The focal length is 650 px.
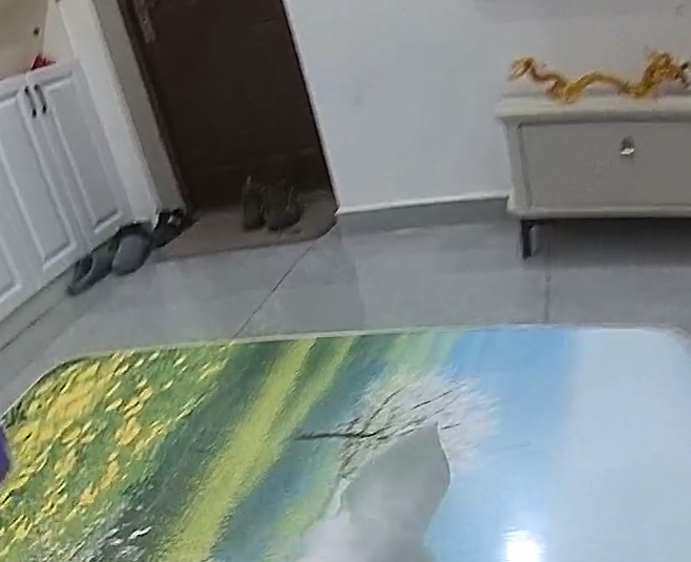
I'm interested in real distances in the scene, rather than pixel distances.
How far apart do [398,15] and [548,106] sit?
56.1 cm

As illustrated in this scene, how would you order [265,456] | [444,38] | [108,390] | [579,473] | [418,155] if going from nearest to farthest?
[579,473] < [265,456] < [108,390] < [444,38] < [418,155]

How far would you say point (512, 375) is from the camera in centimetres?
41.2

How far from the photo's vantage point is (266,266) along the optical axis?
7.160 ft

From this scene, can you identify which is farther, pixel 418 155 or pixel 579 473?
pixel 418 155

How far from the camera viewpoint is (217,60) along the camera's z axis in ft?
9.003

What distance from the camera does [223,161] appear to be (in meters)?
2.945

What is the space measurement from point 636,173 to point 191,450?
151.1 cm

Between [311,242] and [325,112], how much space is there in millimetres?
469

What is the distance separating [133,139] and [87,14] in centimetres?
64.1

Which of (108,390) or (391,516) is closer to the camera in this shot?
(391,516)

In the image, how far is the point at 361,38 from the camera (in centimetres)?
194.0

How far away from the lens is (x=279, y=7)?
2560 millimetres

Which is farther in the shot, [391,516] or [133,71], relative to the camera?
[133,71]

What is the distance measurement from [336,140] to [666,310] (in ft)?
3.896

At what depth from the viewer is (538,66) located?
1.704m

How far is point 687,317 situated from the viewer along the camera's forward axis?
132.6 cm

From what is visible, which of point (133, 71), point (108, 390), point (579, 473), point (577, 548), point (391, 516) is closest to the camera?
point (391, 516)

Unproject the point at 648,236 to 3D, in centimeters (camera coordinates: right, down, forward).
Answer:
(88.7, -17.1, 177.5)

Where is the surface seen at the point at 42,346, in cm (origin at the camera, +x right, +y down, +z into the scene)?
(-104.5, 18.4, 206.7)

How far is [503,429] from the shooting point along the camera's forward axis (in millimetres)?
365

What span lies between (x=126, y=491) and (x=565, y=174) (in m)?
1.507

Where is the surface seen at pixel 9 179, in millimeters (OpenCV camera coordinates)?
(-1261, -456, 2241)
